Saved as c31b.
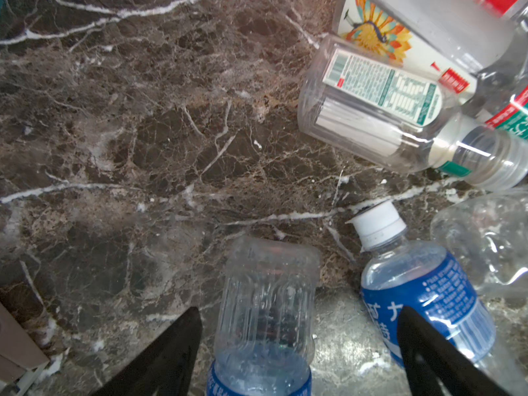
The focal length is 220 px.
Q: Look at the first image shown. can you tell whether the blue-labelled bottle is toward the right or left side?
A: right
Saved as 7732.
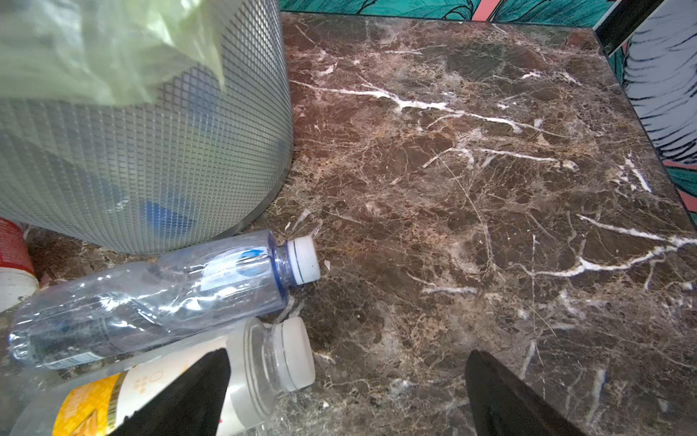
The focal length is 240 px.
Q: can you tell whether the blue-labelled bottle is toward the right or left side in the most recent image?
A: left
